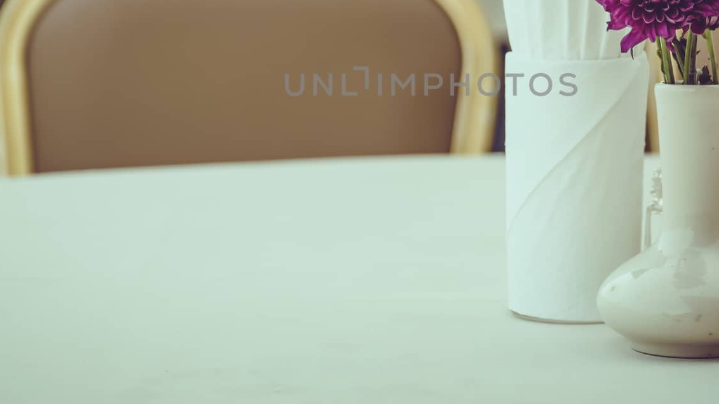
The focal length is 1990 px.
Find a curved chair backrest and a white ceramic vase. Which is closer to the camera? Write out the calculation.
Curved chair backrest: at (238, 41), depth ≈ 161.9 cm
White ceramic vase: at (693, 246), depth ≈ 92.8 cm
Depths: 92.8 < 161.9
Answer: white ceramic vase
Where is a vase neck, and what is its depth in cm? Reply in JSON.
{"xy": [696, 159], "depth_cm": 92.8}
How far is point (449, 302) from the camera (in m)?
1.039
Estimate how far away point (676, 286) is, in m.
0.922
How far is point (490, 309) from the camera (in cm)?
102.7
